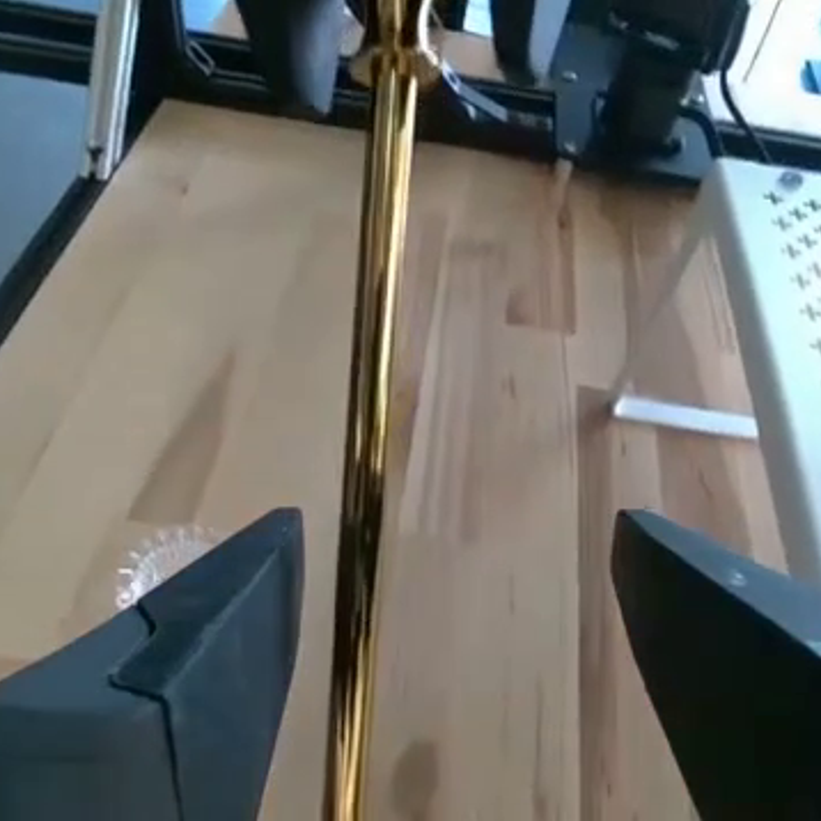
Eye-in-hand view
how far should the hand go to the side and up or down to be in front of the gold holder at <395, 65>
Left by 1.1 centimetres / up by 6.3 centimetres.
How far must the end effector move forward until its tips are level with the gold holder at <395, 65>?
0.9 centimetres.
